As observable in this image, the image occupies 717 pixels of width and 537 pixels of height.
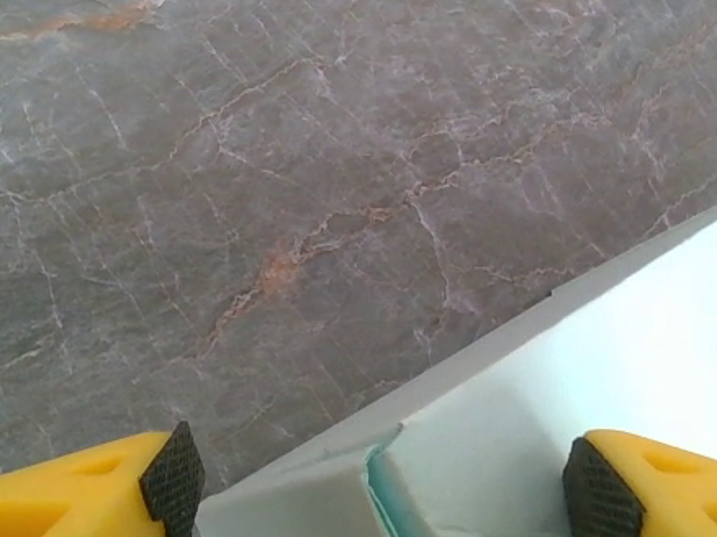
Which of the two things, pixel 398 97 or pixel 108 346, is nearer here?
pixel 108 346

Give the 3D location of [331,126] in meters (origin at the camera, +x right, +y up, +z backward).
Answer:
(-0.010, 0.051, -0.231)

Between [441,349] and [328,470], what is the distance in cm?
12.6

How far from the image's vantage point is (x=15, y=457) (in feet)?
0.51

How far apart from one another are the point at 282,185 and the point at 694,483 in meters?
0.16

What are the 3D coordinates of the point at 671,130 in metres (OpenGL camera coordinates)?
(0.165, 0.073, -0.330)

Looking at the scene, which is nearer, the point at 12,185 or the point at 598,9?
the point at 12,185

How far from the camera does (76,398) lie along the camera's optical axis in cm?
16.5

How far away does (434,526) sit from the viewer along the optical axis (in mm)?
87

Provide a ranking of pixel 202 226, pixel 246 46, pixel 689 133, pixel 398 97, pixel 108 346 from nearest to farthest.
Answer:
1. pixel 108 346
2. pixel 202 226
3. pixel 246 46
4. pixel 398 97
5. pixel 689 133

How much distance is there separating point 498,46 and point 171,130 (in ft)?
0.54

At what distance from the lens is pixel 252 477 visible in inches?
6.32

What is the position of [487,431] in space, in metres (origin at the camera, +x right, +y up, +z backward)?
(0.019, -0.024, -0.096)

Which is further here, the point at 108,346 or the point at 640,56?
the point at 640,56

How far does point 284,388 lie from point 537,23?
0.23 meters

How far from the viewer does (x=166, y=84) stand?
0.682 ft

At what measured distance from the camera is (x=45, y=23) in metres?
0.20

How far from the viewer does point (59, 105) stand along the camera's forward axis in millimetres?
190

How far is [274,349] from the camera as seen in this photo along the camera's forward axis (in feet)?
0.63

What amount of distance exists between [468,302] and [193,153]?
10.7cm

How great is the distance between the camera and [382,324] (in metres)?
0.21

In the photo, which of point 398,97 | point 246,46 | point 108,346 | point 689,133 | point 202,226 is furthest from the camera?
point 689,133

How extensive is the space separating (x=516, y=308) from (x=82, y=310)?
0.15 metres
